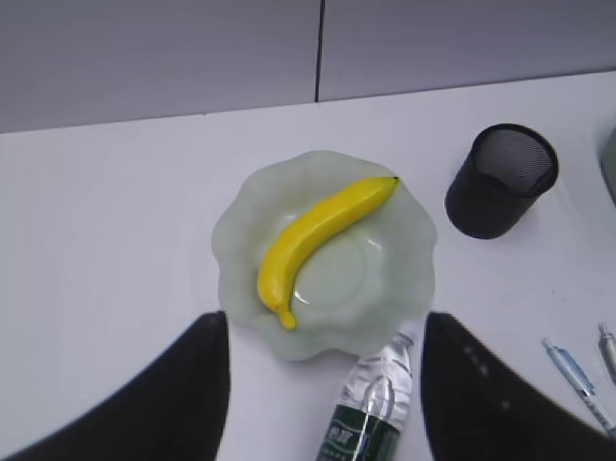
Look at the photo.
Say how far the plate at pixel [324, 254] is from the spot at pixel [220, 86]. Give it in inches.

8.7 in

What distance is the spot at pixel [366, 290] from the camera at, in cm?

54.1 cm

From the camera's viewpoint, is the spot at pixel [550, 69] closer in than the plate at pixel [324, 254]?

No

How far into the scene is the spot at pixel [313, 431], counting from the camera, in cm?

49.2 cm

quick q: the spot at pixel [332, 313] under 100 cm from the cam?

Yes

